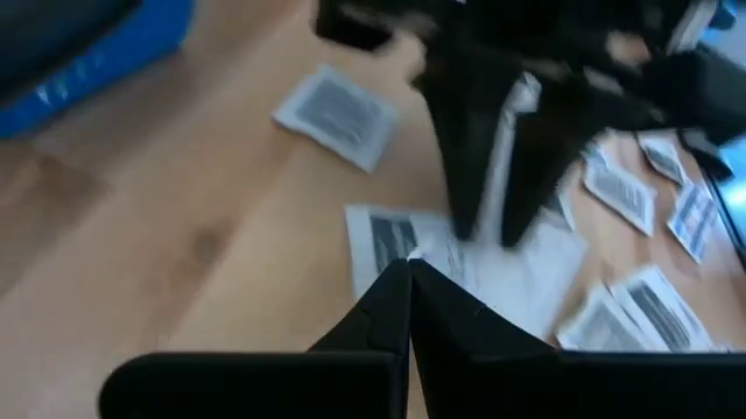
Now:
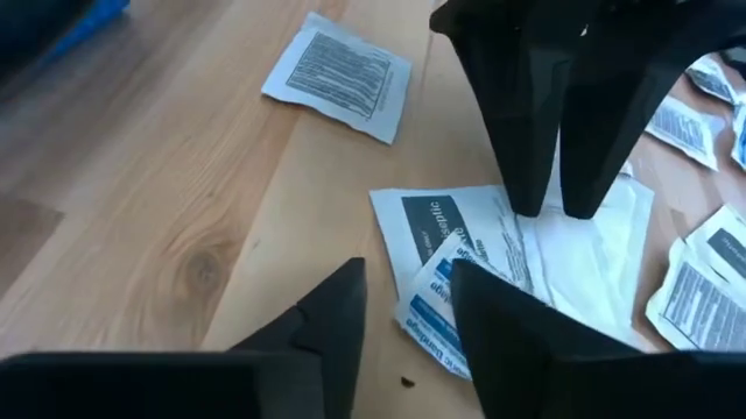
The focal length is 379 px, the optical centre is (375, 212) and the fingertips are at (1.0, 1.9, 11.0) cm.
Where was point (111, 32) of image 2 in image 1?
[166, 58]
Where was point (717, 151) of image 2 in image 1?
[656, 221]
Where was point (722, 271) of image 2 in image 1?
[631, 316]
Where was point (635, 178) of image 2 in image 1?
[576, 232]
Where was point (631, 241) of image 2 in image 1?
[558, 279]
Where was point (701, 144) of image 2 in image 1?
[641, 212]
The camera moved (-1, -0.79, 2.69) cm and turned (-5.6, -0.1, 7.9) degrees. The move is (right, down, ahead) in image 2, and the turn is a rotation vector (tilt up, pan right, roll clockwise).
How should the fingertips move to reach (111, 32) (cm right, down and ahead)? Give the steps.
In image 1: (166, 58)
Lens distortion: small
With the camera's turn undone = (166, 58) rotated by (5.6, 0.1, -7.9) degrees = (135, 45)
Shift in x = 135 - 111 = 24 px
Pixels from centre = 135 - 375 = -240 px
Depth = (focal length · move right - pixels from centre · move ahead) / shift = (379 · (-1) - (-240) · 2.69) / 24 = (-379 - (-645.6)) / 24 = 266.6 / 24 = 11.1 cm
Right of the camera ≈ -7.9 cm
Down from the camera ≈ -5.4 cm
Offset = (right, down, depth) - fingertips = (-7.9, -5.4, 11.1) - (1.0, 1.9, 11.0) = (-8.9, -7.3, 0.1) cm
Between the fingers? no
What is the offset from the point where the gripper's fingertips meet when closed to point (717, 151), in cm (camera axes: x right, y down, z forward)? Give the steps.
In image 1: (656, 221)
Lens distortion: small
With the camera's turn undone = (656, 221) rotated by (5.6, 0.1, -7.9) degrees = (655, 145)
Shift in x = 655 - 717 = -62 px
Pixels from centre = 655 - 375 = 280 px
Depth = (focal length · move right - pixels from centre · move ahead) / shift = (379 · (-1) - 280 · 2.69) / (-62) = (-379 - 753.2) / (-62) = -1132.2 / (-62) = 18.3 cm
Right of the camera ≈ 16.8 cm
Down from the camera ≈ -3.0 cm
Offset = (right, down, depth) - fingertips = (16.8, -3.0, 18.3) - (1.0, 1.9, 11.0) = (15.8, -4.9, 7.3) cm
Between the fingers? no
